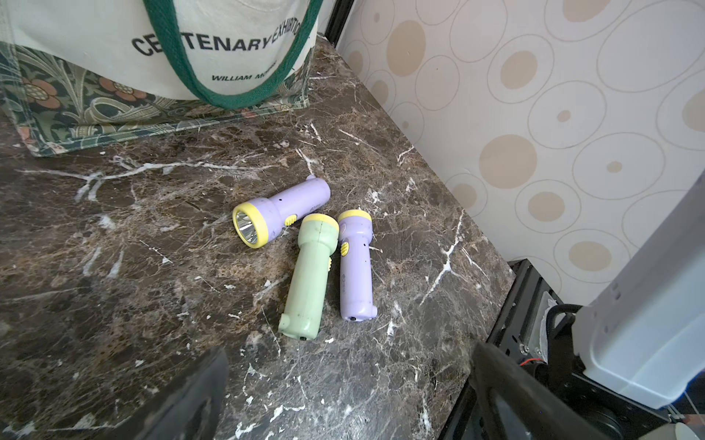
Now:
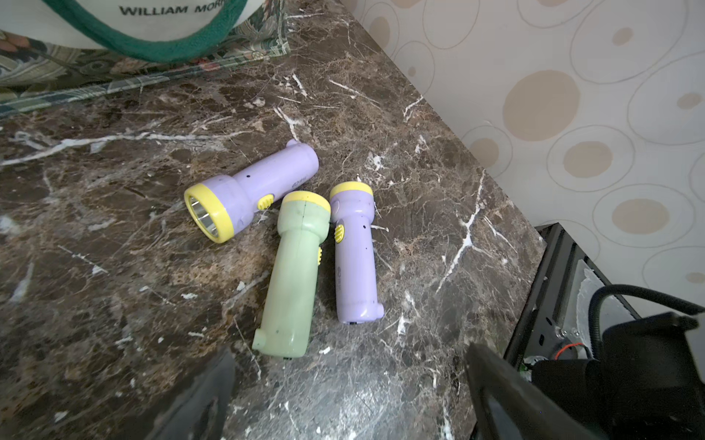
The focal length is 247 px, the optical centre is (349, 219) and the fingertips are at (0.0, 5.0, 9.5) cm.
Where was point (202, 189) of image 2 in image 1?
[249, 205]
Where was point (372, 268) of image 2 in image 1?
[369, 277]
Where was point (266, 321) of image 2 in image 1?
[290, 307]
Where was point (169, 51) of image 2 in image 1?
[236, 102]
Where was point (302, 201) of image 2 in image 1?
[319, 221]
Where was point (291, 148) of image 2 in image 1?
[310, 181]
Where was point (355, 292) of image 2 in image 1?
[356, 294]
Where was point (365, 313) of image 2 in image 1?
[363, 310]
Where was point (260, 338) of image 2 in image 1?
[285, 319]
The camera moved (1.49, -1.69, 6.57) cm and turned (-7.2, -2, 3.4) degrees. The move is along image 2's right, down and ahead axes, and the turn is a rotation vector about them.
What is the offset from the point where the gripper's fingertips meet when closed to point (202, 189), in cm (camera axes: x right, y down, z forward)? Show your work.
In image 1: (249, 205)
Lens distortion: small
Corrected for the turn = (249, 205) rotated by (7.2, 2, -3.4) degrees = (256, 180)
Shift in x = 256 - 202 = 54 px
Pixels from centre = 256 - 349 = -93 px
Depth = (focal length * move right - pixels from centre * move ahead) / shift = (247 * 1.49 - (-93) * 6.57) / 54 = (368.03 - (-611.01)) / 54 = 979.04 / 54 = 18.1 cm
Right of the camera = (x - centre x) * depth / focal length = (202 - 349) * 18.1 / 247 = -10.8 cm
Down from the camera = (y - centre y) * depth / focal length = (189 - 219) * 18.1 / 247 = -2.2 cm
From the fingertips = (right, down, depth) - fingertips = (-10.8, -2.2, 18.1) - (0.0, 5.0, 9.5) = (-10.8, -7.2, 8.6) cm
Between the fingers? no
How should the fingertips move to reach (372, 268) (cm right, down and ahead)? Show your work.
In image 1: (369, 277)
Lens distortion: small, but non-square pixels can throw off triangulation
Depth: about 21.9 cm
Right of the camera: about 2.0 cm
Down from the camera: about 4.1 cm
From the fingertips = (right, down, depth) - fingertips = (2.0, 4.1, 21.9) - (0.0, 5.0, 9.5) = (2.0, -0.9, 12.4) cm
Between the fingers? no
